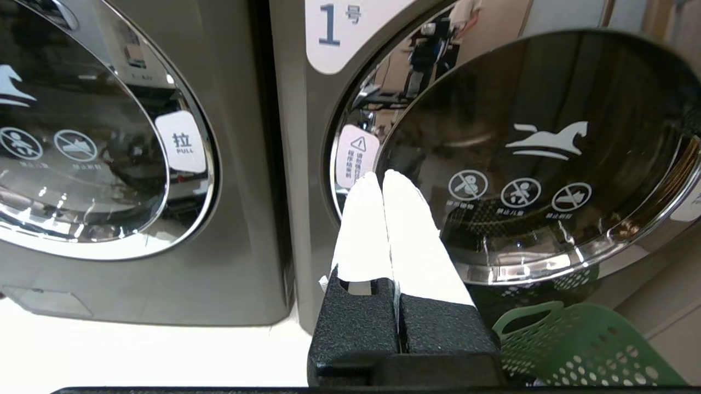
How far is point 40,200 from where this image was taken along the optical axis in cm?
58.1

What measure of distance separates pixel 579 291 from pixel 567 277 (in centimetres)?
9.5

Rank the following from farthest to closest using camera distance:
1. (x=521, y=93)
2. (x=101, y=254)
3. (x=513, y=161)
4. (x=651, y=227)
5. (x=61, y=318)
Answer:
(x=61, y=318) → (x=101, y=254) → (x=651, y=227) → (x=513, y=161) → (x=521, y=93)

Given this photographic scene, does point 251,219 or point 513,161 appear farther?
point 251,219

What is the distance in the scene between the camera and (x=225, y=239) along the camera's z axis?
0.65 m

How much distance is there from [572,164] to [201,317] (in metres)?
0.82

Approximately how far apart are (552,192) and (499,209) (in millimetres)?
74

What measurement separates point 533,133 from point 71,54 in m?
0.56

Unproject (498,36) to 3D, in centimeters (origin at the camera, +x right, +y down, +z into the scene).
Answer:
(14.6, -16.1, 35.4)

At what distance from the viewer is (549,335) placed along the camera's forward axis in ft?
2.37

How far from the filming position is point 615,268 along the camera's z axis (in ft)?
1.95

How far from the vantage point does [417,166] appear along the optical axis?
0.48m

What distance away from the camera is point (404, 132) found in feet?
1.44

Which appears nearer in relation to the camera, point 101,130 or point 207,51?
point 207,51

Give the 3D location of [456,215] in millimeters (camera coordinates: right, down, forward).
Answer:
(158, 28, 540)

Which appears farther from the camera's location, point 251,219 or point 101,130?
point 251,219

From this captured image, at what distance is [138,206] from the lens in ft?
1.93

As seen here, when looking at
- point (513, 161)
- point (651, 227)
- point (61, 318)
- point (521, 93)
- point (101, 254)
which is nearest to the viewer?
point (521, 93)

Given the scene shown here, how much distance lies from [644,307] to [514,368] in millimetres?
290

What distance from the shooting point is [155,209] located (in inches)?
23.08

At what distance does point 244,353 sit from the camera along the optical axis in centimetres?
85.5

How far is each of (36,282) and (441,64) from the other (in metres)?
0.90

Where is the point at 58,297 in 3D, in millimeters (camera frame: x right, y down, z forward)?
(-655, 223, 789)
